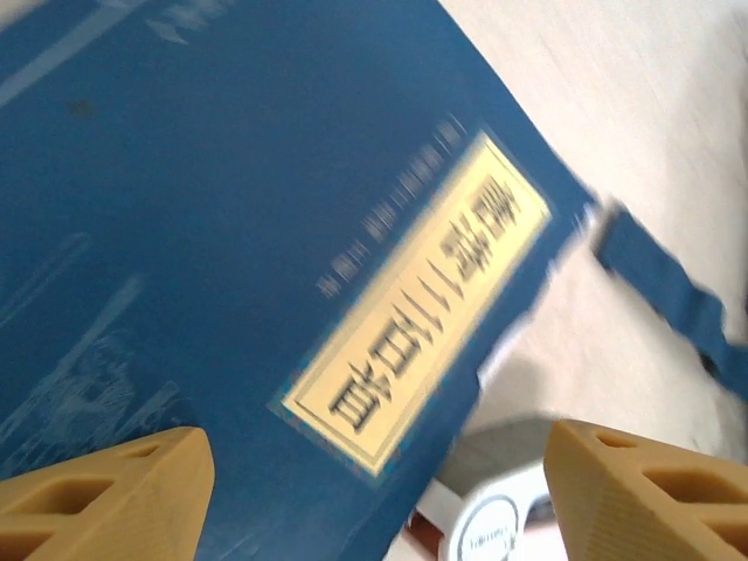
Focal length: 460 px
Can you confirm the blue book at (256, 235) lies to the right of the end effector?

No

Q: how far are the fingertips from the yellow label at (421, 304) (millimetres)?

Approx. 39 millimetres

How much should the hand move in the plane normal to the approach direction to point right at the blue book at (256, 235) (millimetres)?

Left 25 millimetres, then up 37 millimetres

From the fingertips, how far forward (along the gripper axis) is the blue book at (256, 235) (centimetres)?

Approx. 2.4 centimetres

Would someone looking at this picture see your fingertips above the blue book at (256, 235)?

No

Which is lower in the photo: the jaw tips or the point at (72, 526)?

The point at (72, 526)

